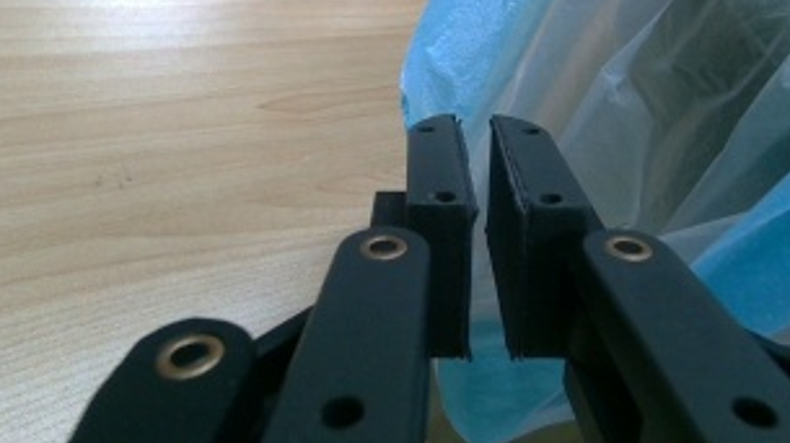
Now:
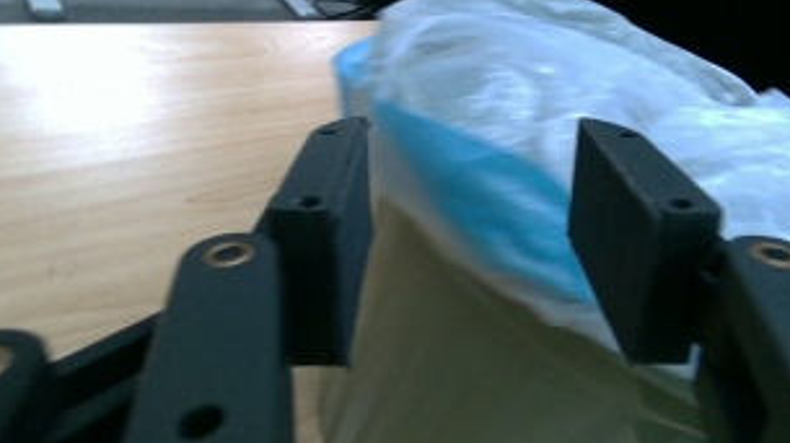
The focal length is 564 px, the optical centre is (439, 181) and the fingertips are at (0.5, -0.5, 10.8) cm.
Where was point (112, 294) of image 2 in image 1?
[171, 217]
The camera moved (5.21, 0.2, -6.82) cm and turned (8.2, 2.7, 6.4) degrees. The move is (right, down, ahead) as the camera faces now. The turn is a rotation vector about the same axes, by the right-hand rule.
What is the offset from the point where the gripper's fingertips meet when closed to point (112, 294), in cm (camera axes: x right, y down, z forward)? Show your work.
Same point in image 1: (171, 217)
Lens distortion: small
Without the rotation = (171, 217) rotated by (-8.2, -2.7, -6.4) degrees = (141, 334)
Shift in y = 334 - 294 = 40 px
Pixels from centre = 334 - 181 = 153 px
Depth = (focal length · move down - pixels from centre · move ahead) / shift = (564 · 0.2 - 153 · (-6.82)) / 40 = (112.8 - (-1043.46)) / 40 = 1156.26 / 40 = 28.9 cm
Right of the camera ≈ -17.0 cm
Down from the camera ≈ 5.8 cm
Offset = (right, down, depth) - fingertips = (-17.0, 5.8, 28.9) - (0.5, -0.5, 10.8) = (-17.5, 6.3, 18.1) cm
Is that point where the fingertips would close? no
